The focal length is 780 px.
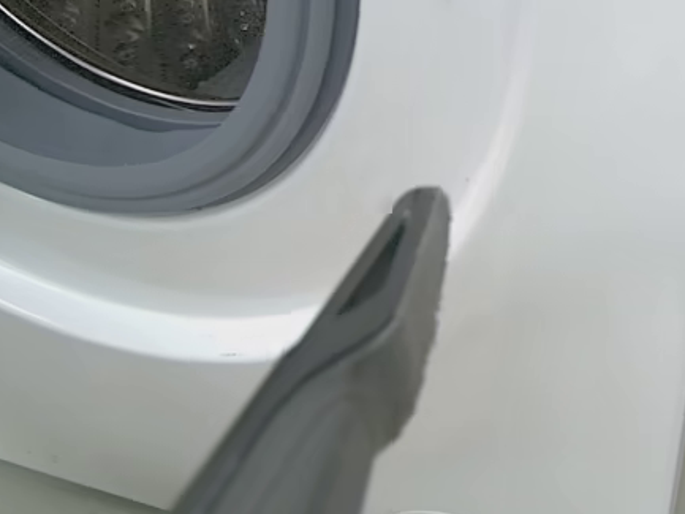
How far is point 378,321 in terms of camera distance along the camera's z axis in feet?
0.29

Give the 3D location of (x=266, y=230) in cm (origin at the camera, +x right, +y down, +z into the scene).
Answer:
(-3.4, -1.4, 39.6)

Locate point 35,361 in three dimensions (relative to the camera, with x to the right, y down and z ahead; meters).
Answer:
(-0.175, 0.059, 0.549)

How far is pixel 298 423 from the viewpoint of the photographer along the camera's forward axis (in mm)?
81

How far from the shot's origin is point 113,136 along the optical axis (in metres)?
0.46

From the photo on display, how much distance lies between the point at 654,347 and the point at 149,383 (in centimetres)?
30.4

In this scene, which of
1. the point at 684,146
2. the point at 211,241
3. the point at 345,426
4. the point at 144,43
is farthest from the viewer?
the point at 144,43

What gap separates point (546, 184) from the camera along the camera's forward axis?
270mm

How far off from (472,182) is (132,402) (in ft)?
1.01

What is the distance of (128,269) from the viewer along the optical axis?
0.47 meters

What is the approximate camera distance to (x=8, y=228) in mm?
497

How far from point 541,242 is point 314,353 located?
0.706ft

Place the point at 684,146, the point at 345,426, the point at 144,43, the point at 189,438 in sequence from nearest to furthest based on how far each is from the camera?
1. the point at 345,426
2. the point at 684,146
3. the point at 189,438
4. the point at 144,43

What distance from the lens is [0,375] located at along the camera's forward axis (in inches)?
23.18

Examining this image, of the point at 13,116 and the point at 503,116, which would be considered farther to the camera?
the point at 13,116

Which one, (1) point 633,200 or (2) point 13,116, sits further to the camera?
(2) point 13,116

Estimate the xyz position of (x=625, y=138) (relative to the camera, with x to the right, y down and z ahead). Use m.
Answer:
(0.089, -0.038, 0.241)

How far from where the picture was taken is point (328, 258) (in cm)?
38.8

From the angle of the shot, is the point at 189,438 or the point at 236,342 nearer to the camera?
the point at 236,342

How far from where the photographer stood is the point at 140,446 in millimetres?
577

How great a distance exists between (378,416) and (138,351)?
41.1 cm

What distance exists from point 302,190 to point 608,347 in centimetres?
15.0

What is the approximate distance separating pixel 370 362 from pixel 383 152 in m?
0.24
